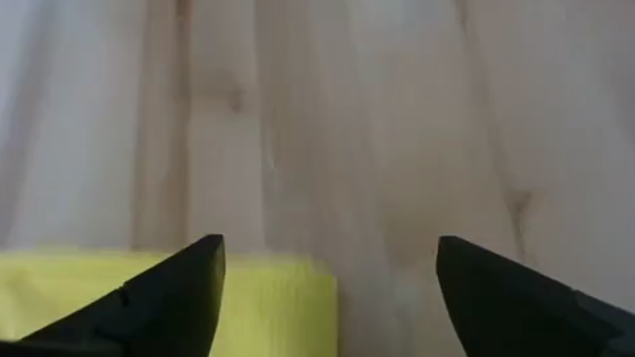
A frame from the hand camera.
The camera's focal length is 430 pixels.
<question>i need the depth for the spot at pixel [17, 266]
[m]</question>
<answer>0.16 meters.</answer>
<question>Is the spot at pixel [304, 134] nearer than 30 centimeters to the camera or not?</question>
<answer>Yes.</answer>
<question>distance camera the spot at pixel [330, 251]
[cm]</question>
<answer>16 centimeters.</answer>
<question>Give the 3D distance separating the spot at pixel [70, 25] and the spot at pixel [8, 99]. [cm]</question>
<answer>5 centimeters.</answer>
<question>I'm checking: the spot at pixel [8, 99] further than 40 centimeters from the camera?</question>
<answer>No.</answer>
